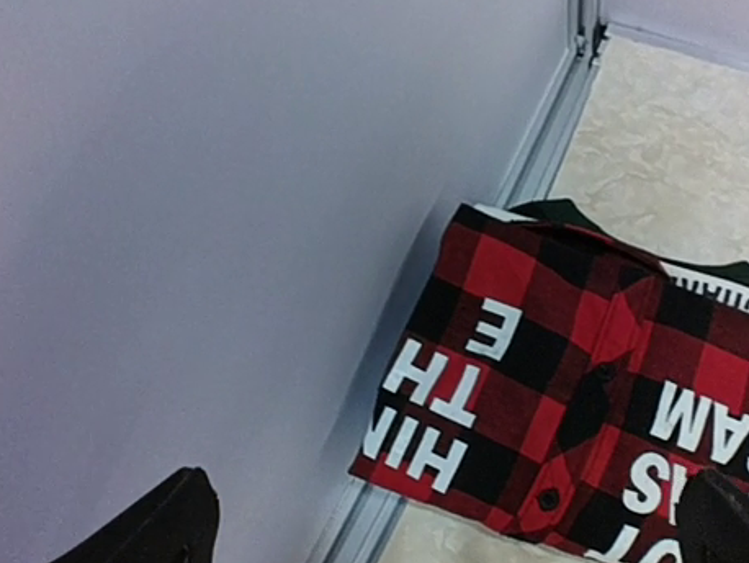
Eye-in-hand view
[request] how far r the fingers from the plaid fabric at (563, 385)
Measure in millimetres. Digits only.
[reply] 241
